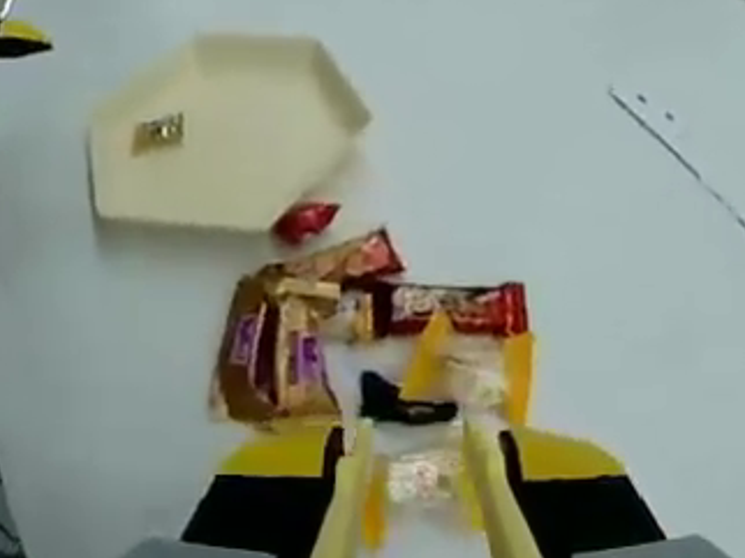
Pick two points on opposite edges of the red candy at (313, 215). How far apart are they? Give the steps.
Actual span ≈ 4.1 cm
Edge pixels: (277, 236), (334, 204)
Span in the image = √((334 - 277)² + (236 - 204)²) = 65 px
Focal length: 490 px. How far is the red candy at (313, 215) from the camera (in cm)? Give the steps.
Depth = focal length × actual span / span in the image = 490 × 4.1 / 65 = 30.9 cm
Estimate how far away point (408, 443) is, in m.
0.237
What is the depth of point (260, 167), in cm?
33.2
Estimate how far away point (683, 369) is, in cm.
28.0
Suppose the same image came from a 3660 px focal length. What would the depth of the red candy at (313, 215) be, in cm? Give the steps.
Depth = focal length × actual span / span in the image = 3660 × 4.1 / 65 = 230.9 cm
